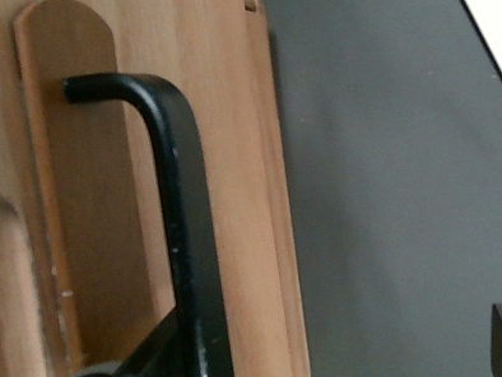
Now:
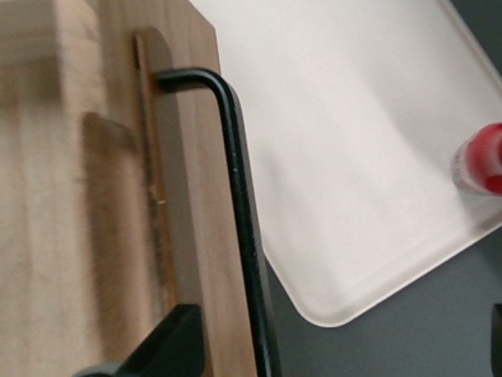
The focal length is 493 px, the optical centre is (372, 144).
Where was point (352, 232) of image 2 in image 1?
out of view
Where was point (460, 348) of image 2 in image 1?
out of view
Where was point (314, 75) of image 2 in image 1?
out of view
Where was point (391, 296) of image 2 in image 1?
out of view
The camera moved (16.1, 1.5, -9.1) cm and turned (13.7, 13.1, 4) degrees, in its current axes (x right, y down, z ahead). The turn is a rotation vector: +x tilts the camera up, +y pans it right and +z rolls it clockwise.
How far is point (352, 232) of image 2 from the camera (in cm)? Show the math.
In image 1: out of view, so can't triangulate
Depth ≈ 46.0 cm
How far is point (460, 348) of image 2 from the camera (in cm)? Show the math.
In image 1: out of view, so can't triangulate
Depth ≈ 44.6 cm
